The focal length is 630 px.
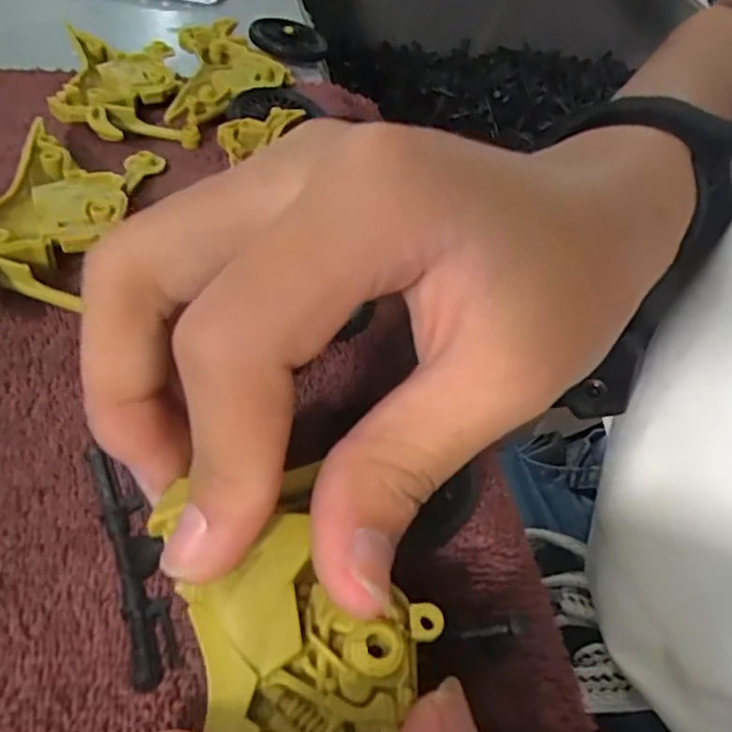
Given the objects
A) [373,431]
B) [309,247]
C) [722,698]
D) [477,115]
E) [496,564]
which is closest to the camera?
[309,247]

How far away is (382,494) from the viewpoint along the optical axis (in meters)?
0.111

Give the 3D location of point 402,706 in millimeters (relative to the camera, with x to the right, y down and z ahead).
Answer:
(6, 55, 103)

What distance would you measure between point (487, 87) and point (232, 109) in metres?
0.435

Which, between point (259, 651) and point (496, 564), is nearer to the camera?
point (259, 651)

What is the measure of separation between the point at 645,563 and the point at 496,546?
0.102m

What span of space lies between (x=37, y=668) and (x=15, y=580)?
2.0 centimetres

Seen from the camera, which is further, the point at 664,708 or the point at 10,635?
the point at 664,708

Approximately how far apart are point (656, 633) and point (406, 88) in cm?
53.2

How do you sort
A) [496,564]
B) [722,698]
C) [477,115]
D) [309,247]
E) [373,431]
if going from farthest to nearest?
[477,115]
[722,698]
[496,564]
[373,431]
[309,247]

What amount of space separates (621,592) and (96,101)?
0.269m

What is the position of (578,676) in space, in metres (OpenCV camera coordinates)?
(0.075, 0.109, 0.222)

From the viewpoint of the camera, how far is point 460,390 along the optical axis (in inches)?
4.49

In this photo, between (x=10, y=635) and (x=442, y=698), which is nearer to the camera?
(x=442, y=698)

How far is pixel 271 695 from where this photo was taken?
0.103 meters

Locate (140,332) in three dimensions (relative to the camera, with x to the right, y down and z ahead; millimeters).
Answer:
(-41, -6, 116)

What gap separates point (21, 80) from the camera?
0.276 m

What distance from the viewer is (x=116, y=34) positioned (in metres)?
0.382

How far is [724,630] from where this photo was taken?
20.1 cm

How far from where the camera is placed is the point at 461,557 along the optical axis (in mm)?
140

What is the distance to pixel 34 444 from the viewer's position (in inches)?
5.99

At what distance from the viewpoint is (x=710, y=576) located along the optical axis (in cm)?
20.7

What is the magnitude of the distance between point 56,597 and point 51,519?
18 millimetres
